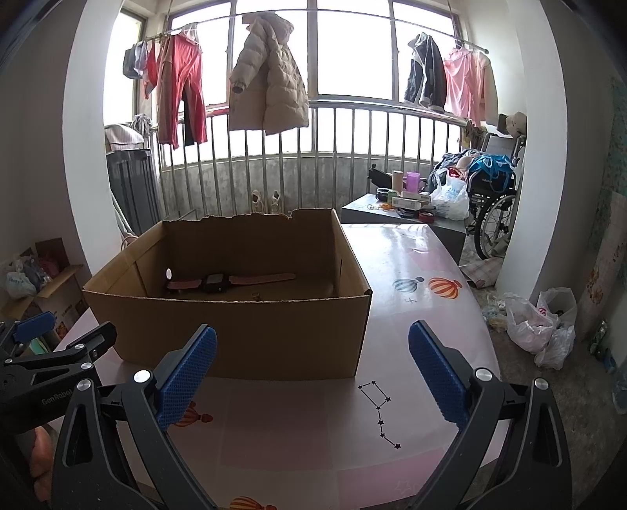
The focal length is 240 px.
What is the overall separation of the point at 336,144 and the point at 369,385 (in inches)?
76.21

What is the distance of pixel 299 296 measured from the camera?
0.360 metres

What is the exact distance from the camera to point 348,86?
1738 millimetres

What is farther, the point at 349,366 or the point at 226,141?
the point at 226,141

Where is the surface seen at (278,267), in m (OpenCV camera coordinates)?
(-0.053, 0.013, 0.404)

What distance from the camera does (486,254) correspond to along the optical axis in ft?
4.192

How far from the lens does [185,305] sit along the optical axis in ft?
0.563

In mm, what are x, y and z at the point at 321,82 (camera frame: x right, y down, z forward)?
(94, -1582, 1730)

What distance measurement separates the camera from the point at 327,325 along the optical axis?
0.186 m

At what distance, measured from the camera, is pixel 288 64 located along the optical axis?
1.209 metres

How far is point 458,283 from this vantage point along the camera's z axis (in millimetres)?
373

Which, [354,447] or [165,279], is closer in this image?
[354,447]

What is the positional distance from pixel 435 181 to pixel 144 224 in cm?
189.1

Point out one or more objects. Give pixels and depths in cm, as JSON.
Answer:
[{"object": "beige puffer coat", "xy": [270, 79], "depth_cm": 117.5}, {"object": "wheelchair", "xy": [494, 212], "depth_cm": 116.9}]

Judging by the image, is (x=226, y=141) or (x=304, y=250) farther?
(x=226, y=141)

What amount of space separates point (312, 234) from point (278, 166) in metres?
1.731

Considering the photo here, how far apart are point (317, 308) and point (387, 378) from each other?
0.416 ft

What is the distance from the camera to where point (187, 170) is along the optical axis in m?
1.898
